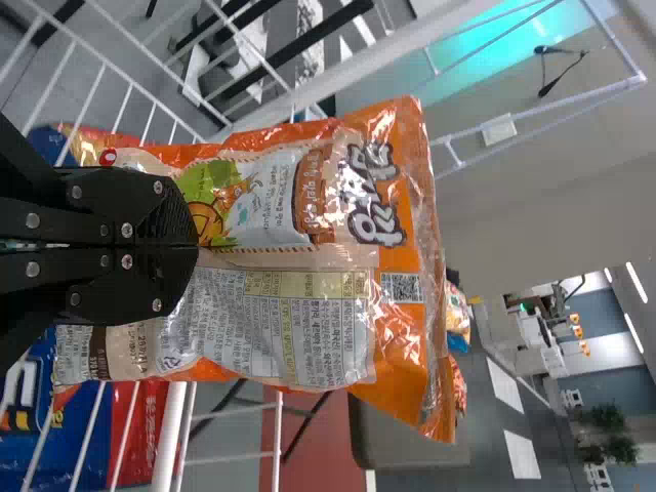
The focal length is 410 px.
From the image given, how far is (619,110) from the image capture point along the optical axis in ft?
4.288

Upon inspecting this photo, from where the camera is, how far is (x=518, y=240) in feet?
5.274

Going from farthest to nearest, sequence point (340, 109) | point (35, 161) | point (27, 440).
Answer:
point (340, 109), point (27, 440), point (35, 161)

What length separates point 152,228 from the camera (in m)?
0.138

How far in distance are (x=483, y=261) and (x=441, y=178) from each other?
1.381 feet

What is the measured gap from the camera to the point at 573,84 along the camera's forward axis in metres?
1.442

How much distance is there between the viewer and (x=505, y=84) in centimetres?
164.0

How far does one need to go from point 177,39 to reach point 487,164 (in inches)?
59.74

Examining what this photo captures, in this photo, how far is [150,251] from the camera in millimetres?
137

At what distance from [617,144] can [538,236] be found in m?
0.428

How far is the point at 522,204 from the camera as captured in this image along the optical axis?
4.740 feet

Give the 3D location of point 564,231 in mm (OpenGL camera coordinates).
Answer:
(896, 48, -1553)

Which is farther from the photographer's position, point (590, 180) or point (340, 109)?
point (340, 109)

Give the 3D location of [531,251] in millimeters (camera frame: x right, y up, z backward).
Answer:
(822, -33, -1663)

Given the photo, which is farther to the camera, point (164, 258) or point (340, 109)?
point (340, 109)

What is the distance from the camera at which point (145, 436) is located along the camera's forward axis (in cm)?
27.5

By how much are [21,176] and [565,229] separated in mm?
1739

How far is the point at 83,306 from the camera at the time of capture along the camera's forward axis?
4.43 inches

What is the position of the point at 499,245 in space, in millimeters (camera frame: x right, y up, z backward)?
(677, -8, -1634)

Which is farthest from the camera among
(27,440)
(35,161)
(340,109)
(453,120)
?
(340,109)

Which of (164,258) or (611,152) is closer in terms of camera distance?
(164,258)

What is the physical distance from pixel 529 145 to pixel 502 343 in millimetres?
4771

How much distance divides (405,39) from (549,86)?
1450 mm
